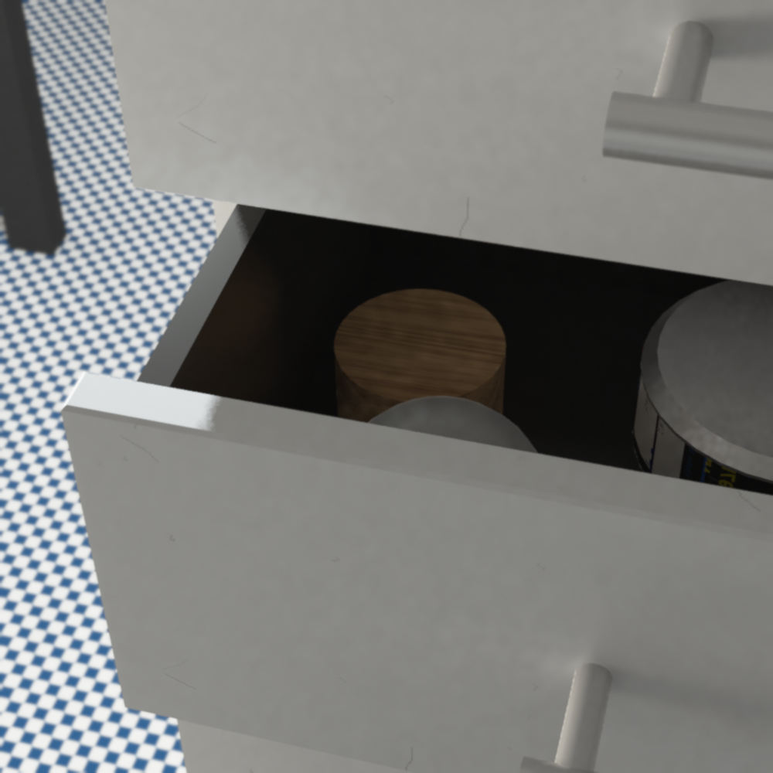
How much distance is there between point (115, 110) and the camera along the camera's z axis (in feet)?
9.674

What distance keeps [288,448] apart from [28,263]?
238.3cm

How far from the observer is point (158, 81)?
318 mm

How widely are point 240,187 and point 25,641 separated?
5.897ft

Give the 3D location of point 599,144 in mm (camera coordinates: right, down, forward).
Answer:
(41, -46, 300)

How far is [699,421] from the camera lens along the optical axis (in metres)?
0.411

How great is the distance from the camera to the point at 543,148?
0.998 feet

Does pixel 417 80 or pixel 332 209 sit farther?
pixel 332 209

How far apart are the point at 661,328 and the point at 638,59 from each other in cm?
16.3

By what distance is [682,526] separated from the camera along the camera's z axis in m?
0.296

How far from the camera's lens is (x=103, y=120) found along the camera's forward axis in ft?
9.600

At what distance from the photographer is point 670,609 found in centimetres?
31.2

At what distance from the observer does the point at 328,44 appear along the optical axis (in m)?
0.301

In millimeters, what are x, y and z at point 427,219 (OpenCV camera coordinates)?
(8, -34, 323)

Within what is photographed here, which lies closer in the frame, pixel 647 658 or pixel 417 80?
pixel 417 80

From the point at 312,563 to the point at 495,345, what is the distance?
0.133 meters

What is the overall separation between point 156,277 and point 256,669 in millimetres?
2256

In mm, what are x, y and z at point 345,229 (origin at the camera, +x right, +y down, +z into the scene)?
(-13, -48, 486)

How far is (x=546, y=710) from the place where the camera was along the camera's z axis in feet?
1.134

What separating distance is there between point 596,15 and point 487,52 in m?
0.022
